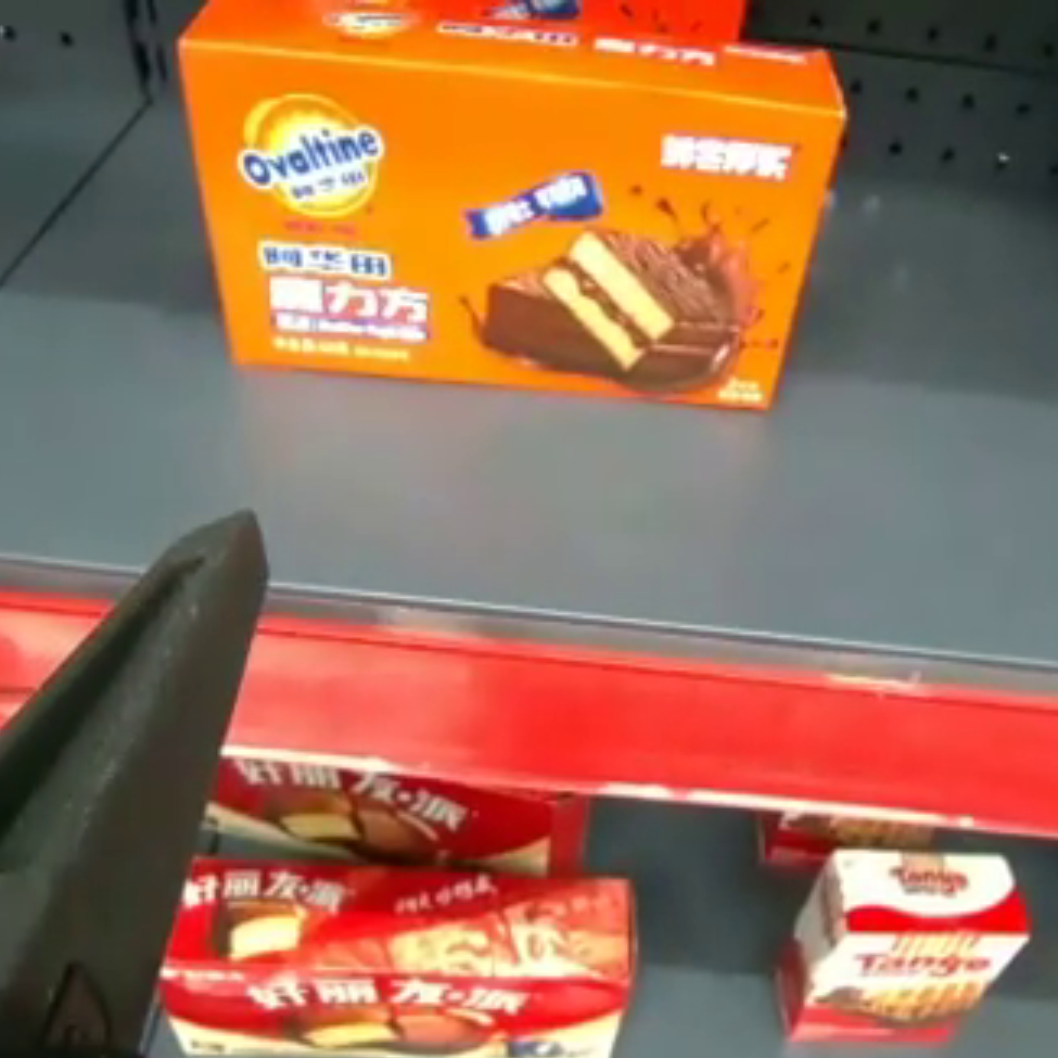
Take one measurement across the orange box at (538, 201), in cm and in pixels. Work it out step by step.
Actual span ≈ 17.5 cm
Edge pixels: (201, 171), (814, 226)
Apparent span = √((814 - 201)² + (226 - 171)²) = 615 px
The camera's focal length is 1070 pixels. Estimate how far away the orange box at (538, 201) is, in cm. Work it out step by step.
Depth = focal length × actual span / apparent span = 1070 × 17.5 / 615 = 30.4 cm
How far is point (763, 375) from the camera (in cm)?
35.4
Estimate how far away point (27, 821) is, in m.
0.081
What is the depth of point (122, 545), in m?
0.285
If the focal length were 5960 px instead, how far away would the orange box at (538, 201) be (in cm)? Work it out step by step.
Depth = focal length × actual span / apparent span = 5960 × 17.5 / 615 = 169.6 cm
